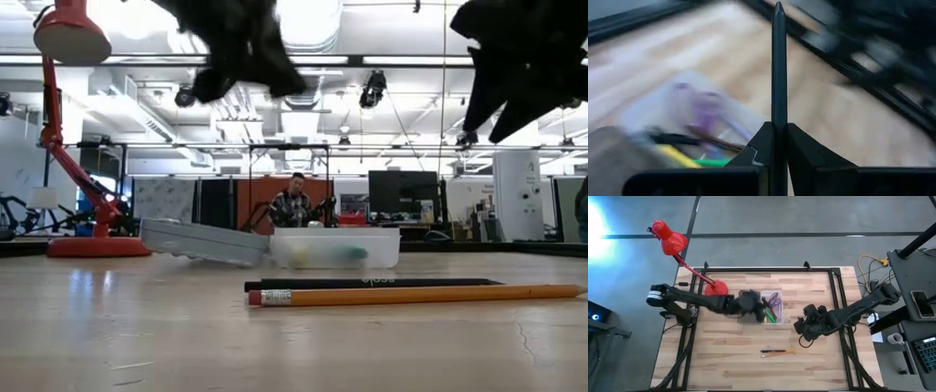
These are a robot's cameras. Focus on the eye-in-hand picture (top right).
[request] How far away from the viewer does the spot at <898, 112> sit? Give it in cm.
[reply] Around 41.6 cm.
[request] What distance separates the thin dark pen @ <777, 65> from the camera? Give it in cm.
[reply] Around 10.6 cm.
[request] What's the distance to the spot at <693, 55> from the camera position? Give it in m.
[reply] Around 0.331 m.
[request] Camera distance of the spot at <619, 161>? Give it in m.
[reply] Around 0.215 m.
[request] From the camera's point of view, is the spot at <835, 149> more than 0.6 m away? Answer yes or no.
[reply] No.
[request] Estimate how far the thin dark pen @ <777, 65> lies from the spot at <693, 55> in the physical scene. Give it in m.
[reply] Around 0.273 m.
